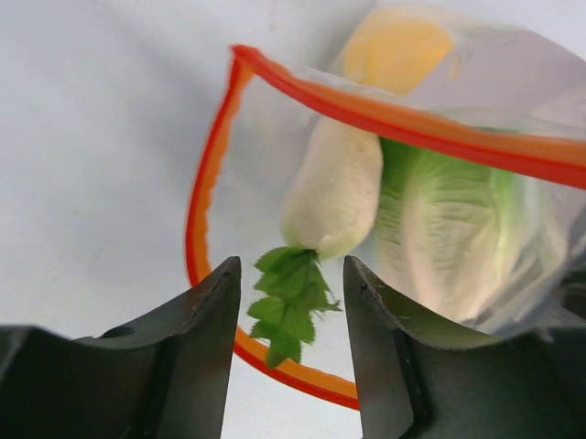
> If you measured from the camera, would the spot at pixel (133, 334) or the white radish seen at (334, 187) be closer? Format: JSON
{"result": "spot at pixel (133, 334)"}
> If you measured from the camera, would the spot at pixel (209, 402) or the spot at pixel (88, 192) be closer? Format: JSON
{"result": "spot at pixel (209, 402)"}
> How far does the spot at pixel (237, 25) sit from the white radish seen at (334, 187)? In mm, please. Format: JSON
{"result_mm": 163}
